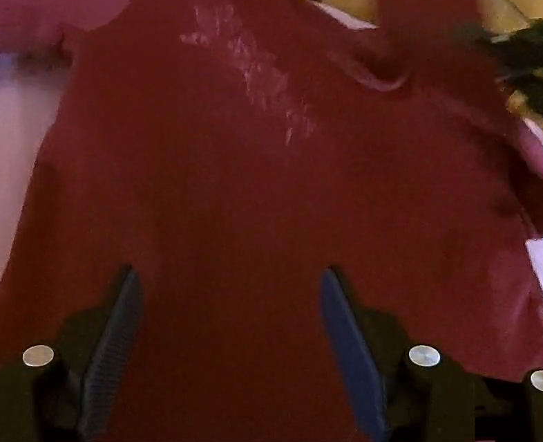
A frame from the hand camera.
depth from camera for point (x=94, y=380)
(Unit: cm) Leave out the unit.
7.7

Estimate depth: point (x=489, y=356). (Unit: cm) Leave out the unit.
27.9

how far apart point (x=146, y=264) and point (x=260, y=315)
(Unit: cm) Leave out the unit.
5.8

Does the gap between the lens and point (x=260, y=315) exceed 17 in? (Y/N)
N

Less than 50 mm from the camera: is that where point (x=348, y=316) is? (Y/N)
N

